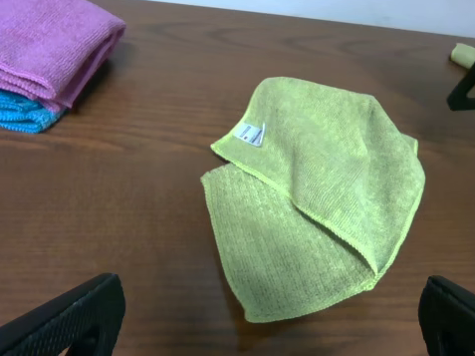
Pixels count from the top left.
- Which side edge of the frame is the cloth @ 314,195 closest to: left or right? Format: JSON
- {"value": "right"}
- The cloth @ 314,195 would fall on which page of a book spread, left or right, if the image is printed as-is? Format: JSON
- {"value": "right"}
